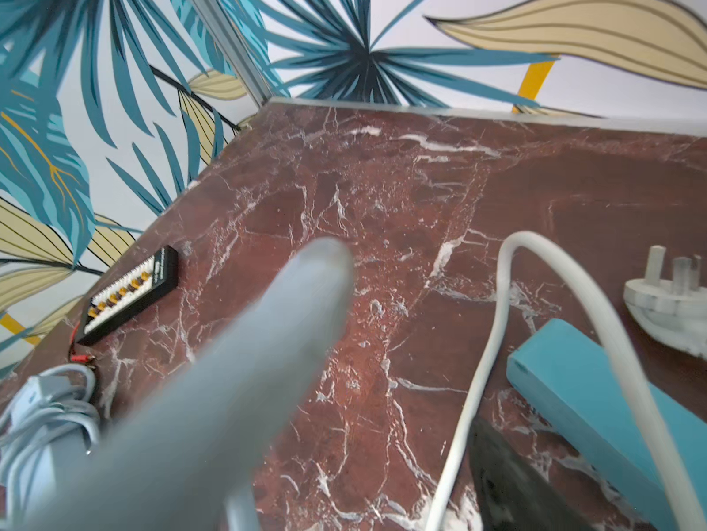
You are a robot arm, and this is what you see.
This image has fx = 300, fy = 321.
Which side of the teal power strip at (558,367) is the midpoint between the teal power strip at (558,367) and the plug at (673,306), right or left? right
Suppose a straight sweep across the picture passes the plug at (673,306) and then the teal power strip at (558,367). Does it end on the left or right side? left
